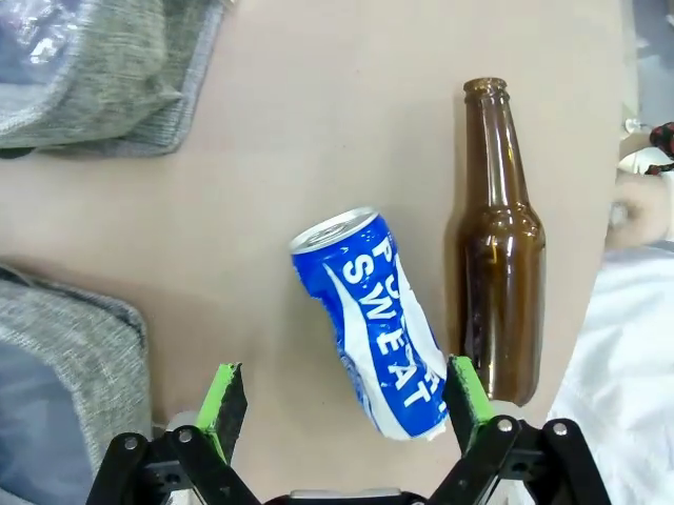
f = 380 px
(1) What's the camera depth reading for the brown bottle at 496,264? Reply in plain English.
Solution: Looking through the camera, the brown bottle at 496,264 is about 0.187 metres away.
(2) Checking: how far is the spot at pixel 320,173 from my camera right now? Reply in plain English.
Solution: Looking through the camera, the spot at pixel 320,173 is about 0.212 metres away.
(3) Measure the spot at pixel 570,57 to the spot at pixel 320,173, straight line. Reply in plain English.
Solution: Taking depth into account, the spot at pixel 570,57 and the spot at pixel 320,173 are 0.208 metres apart.
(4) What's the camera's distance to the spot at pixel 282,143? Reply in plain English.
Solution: The distance from the camera to the spot at pixel 282,143 is 0.206 metres.
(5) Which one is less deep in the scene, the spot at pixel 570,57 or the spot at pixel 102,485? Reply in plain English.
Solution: Of the two, the spot at pixel 570,57 and the spot at pixel 102,485, the one nearest the camera is the spot at pixel 102,485.
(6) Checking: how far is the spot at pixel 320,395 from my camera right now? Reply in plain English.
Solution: The camera's distance to the spot at pixel 320,395 comes out to 0.237 metres.
